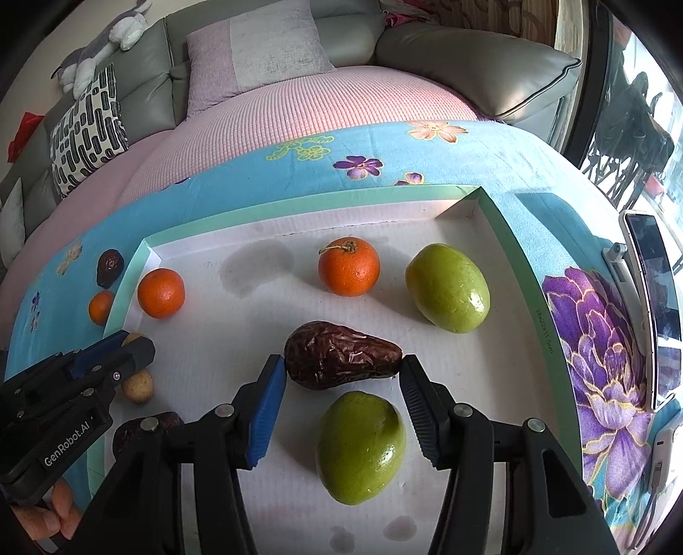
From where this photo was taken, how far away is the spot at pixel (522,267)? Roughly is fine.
0.13m

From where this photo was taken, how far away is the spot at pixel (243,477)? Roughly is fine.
0.11m

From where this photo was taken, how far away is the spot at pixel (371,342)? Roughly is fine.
0.12m

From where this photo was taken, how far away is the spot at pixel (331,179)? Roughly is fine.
0.23m

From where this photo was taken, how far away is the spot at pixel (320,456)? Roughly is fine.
0.09m

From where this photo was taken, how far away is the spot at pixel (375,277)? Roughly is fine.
0.15m

